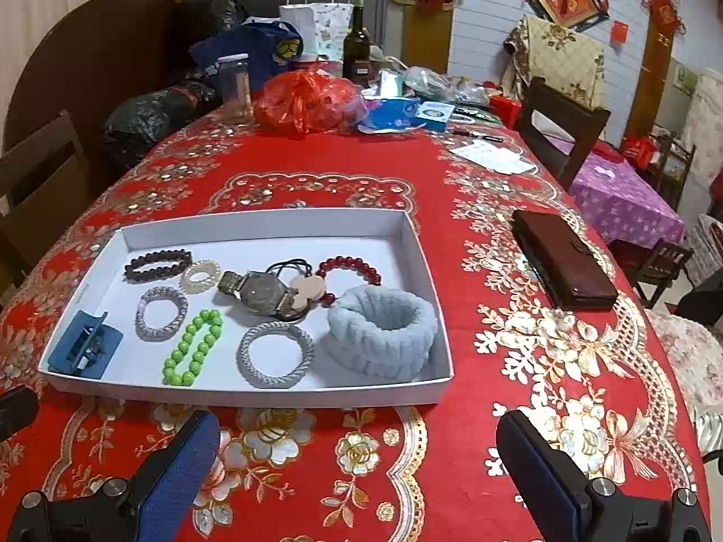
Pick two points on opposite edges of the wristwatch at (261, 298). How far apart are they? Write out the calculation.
True span ~ 3.6 cm
Edges: (253, 311), (276, 275)
Span in the image = sqrt((276 - 253)**2 + (311 - 275)**2) = 43 px
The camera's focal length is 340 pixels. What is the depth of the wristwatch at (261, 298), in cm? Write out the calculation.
Distance from the camera = focal length * true span / span in the image = 340 * 3.6 / 43 = 28.5 cm
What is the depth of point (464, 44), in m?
1.90
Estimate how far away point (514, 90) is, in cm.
202.1
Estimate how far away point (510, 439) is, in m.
0.10
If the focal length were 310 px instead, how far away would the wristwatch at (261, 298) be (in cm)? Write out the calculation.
Distance from the camera = focal length * true span / span in the image = 310 * 3.6 / 43 = 26.0 cm
